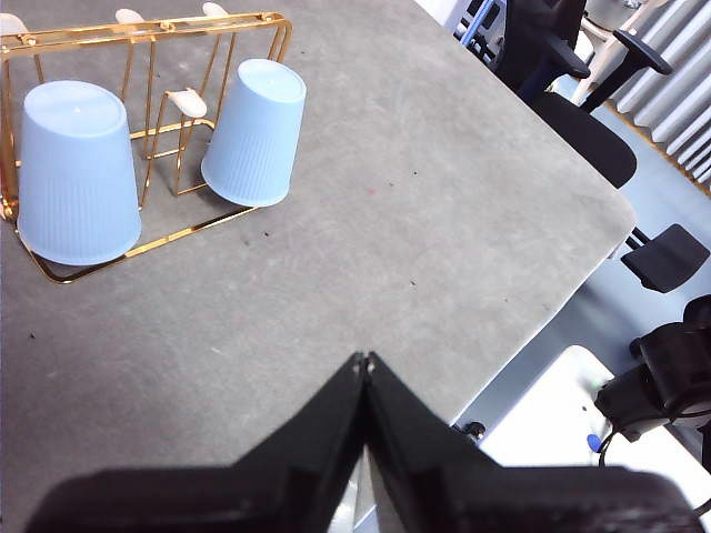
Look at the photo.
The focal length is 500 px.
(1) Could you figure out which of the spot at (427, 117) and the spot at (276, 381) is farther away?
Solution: That's the spot at (427, 117).
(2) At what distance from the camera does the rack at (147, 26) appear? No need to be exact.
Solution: It's about 35 cm away.
